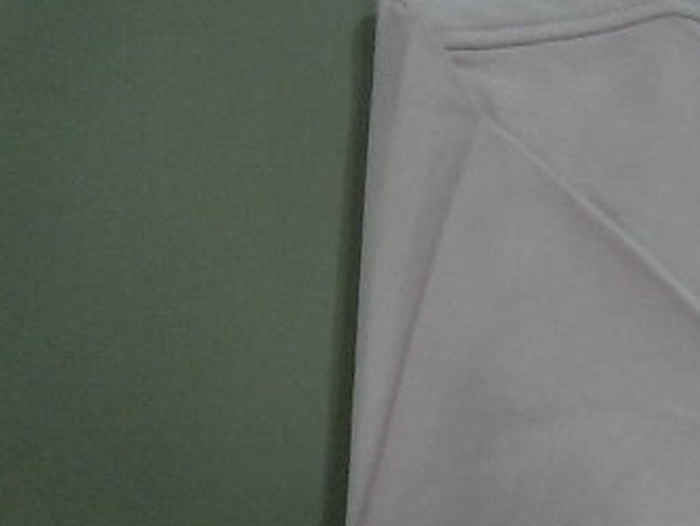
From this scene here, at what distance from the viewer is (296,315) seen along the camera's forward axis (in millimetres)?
200

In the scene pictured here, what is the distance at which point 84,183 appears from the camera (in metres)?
0.21

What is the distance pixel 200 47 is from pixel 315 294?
0.06 m

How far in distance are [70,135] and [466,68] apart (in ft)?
0.29

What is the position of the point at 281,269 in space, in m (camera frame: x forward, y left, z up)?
(0.204, 0.014, -0.001)

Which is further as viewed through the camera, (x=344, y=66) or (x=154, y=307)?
(x=344, y=66)

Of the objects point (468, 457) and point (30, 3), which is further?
point (30, 3)

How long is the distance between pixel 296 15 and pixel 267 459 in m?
0.10

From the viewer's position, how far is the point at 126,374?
0.19 meters

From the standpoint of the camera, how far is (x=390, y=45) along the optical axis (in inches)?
8.91

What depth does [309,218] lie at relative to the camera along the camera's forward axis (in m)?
0.21

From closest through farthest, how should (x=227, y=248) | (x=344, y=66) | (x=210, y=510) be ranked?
(x=210, y=510), (x=227, y=248), (x=344, y=66)

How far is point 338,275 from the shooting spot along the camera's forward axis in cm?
20.5

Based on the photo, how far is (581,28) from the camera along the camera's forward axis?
0.24m

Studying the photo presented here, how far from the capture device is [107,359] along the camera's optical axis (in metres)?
0.19

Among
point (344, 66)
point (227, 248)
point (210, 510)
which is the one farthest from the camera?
point (344, 66)

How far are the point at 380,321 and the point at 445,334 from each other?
14mm

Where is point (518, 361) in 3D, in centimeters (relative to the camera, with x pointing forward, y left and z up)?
(20.0, -3.5, -2.0)

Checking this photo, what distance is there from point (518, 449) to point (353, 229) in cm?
5.8

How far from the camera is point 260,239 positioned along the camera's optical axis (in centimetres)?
20.6

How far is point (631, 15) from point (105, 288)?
140 mm

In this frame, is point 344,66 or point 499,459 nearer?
point 499,459

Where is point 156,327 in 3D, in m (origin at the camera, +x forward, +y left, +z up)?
(0.196, 0.038, -0.013)
